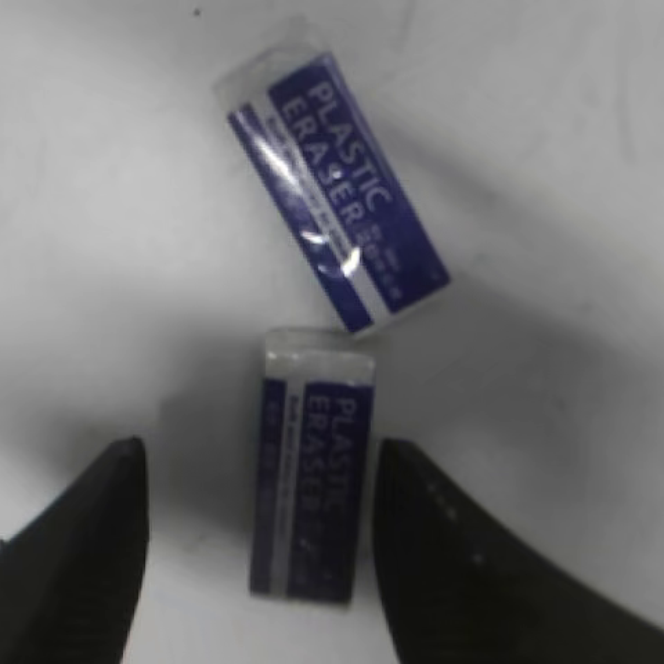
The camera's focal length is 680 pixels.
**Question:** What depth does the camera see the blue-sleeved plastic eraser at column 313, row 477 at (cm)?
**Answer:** about 12.4 cm

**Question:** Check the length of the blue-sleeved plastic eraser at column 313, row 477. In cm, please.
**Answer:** about 5.0 cm

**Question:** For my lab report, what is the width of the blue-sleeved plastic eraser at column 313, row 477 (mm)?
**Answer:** about 20 mm

